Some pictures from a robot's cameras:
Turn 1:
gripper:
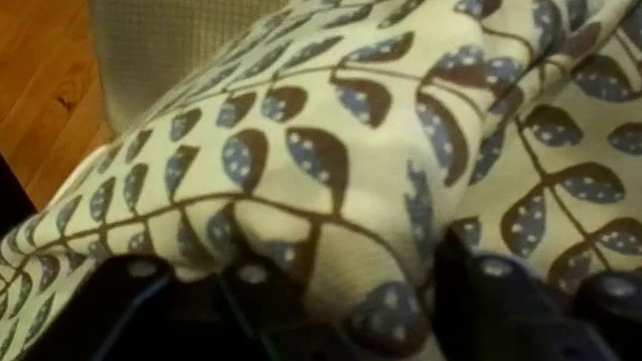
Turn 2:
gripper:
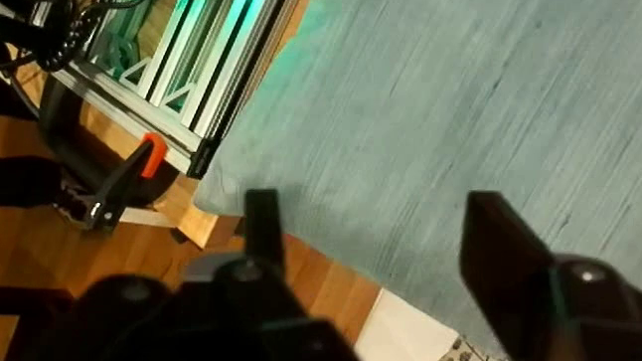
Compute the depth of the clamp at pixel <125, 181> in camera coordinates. around 26 inches
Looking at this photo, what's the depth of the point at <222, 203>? around 23 inches
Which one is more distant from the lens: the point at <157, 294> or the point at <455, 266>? the point at <455, 266>
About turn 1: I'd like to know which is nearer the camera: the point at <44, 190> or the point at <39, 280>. the point at <39, 280>
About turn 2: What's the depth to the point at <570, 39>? around 20 inches
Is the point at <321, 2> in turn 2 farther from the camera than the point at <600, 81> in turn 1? yes
